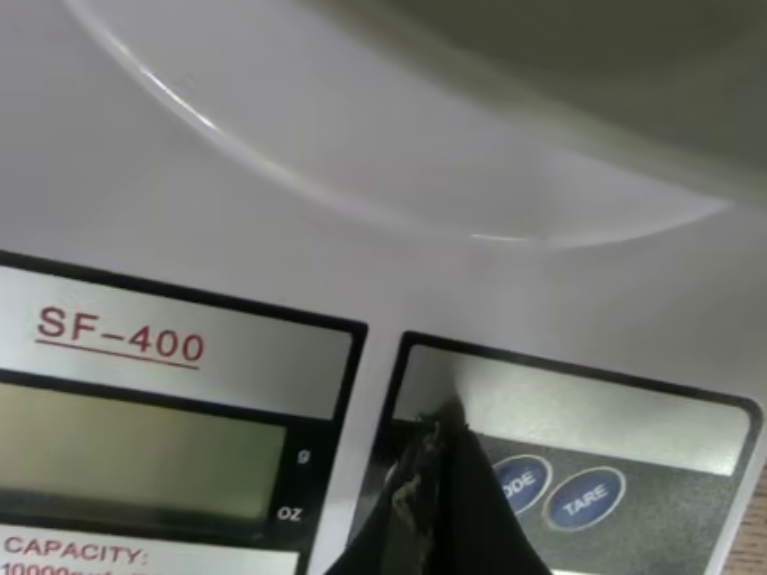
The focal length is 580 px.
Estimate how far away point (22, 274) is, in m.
0.080
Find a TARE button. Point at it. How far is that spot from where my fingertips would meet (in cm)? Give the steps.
Where the fingertips would meet: at (450, 459), depth ≈ 9.5 cm
TARE button: at (586, 502), depth ≈ 10.4 cm
Forward = object depth − fingertip depth = 10.4 − 9.5 = 0.9 cm
Right of the fingertips ≈ 2.4 cm
Down from the fingertips ≈ 1.1 cm
Straight-line distance = √(forward² + right² + down²) = √(0.9² + 2.4² + 1.1²) = 2.8 cm
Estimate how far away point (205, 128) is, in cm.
7.3
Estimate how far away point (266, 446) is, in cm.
9.2
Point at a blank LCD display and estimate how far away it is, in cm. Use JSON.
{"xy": [95, 441], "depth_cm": 8.7}
